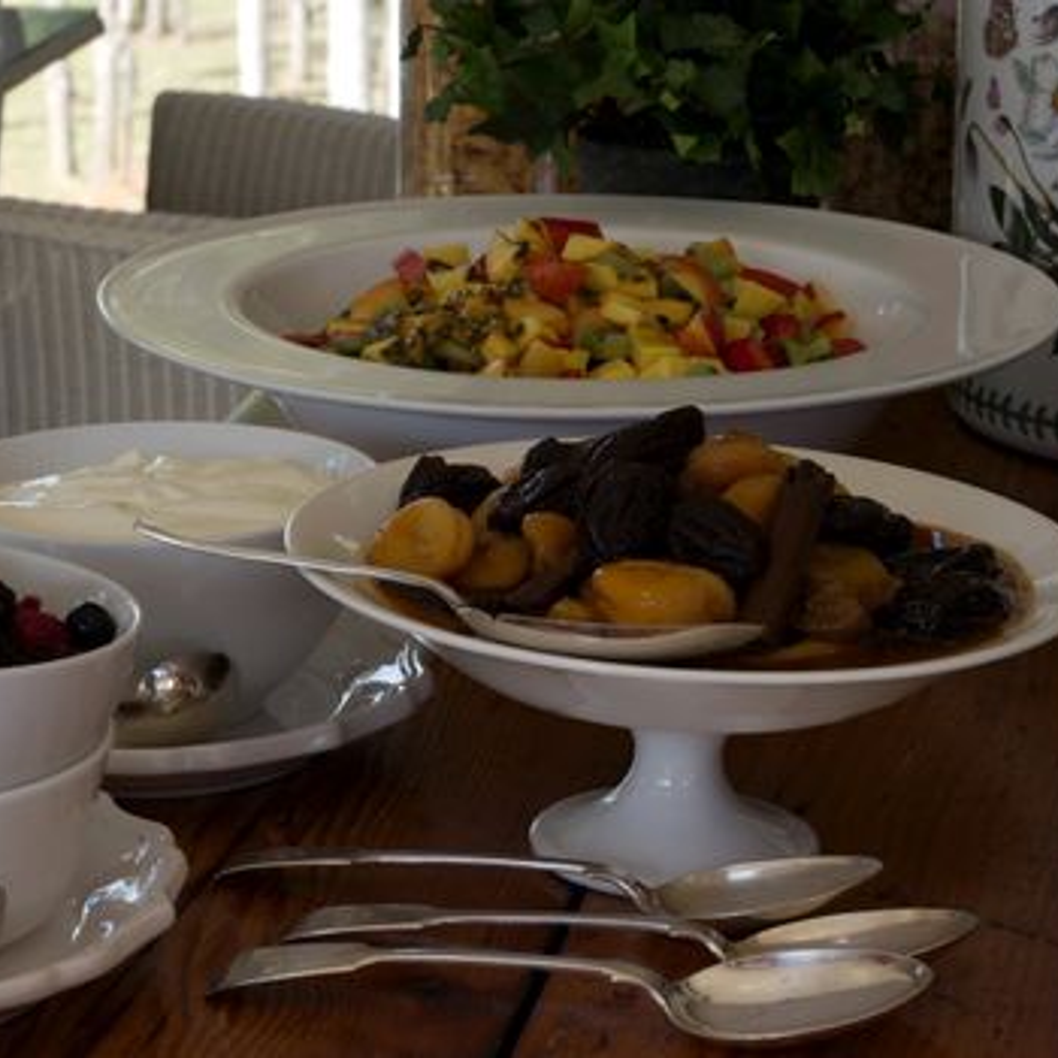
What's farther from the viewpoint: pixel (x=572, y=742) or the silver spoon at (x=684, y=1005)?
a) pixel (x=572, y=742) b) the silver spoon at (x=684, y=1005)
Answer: a
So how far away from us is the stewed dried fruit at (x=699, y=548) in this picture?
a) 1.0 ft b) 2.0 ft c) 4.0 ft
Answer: c
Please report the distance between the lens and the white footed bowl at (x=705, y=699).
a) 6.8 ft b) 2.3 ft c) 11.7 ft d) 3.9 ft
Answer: d
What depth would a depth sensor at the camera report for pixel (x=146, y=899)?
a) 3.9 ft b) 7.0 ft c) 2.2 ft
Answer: a
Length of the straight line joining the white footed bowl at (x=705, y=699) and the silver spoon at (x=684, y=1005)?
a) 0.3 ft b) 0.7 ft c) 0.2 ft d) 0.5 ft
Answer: a
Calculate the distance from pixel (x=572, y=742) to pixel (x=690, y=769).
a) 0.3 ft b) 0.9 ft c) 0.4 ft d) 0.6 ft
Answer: c
